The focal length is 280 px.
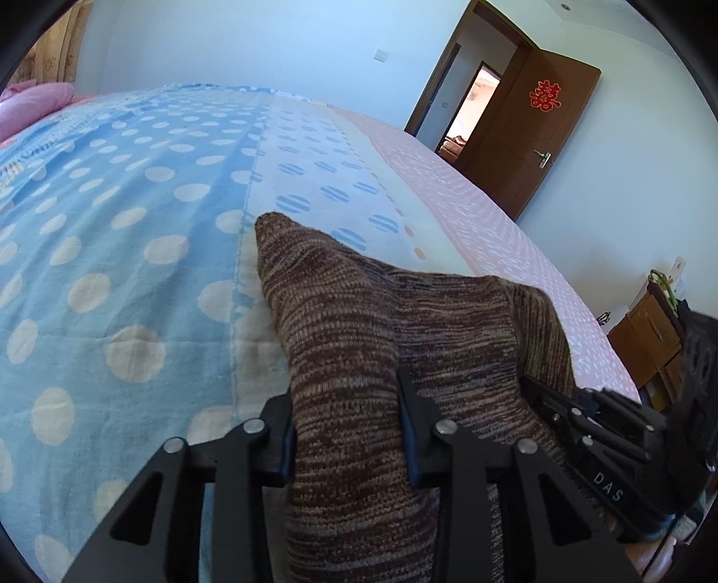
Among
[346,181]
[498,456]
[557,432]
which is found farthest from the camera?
[346,181]

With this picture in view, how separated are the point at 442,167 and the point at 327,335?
0.703 metres

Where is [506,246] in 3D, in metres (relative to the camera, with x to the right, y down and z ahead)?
(0.243, -0.092, 0.373)

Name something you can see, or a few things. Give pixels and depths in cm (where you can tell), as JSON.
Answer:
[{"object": "open brown door", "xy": [530, 130], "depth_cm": 154.7}, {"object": "blue polka-dot sheet", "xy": [112, 233]}, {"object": "brown marled knit garment", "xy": [359, 323], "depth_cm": 9.9}]

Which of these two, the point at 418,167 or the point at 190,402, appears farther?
the point at 418,167

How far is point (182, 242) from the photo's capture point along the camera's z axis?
147 mm

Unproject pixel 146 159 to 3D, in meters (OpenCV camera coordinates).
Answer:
(-0.223, -0.158, 0.204)

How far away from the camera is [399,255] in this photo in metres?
0.227

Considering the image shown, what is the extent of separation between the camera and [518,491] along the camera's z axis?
0.158 ft

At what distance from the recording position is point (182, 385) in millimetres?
97

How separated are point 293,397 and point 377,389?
29 millimetres

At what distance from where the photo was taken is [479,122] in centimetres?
203.8

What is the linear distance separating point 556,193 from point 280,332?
2.293 m

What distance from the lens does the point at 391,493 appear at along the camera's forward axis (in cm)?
6.7

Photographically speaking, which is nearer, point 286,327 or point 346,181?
point 286,327

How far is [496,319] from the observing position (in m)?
0.141

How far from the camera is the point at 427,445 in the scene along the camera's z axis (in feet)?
0.233

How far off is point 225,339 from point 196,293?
33mm
